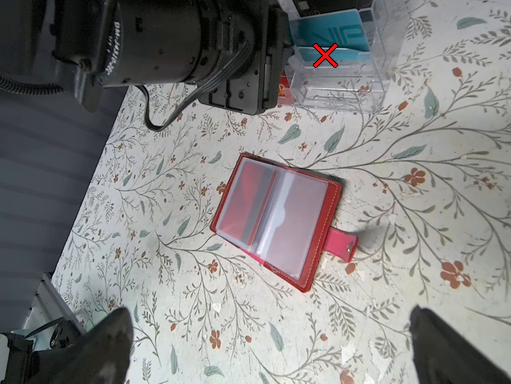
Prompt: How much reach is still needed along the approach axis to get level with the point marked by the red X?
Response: 26.2 centimeters

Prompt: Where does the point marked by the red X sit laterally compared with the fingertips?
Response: 6.0 centimeters right

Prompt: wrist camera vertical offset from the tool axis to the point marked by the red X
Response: 4.5 centimeters up

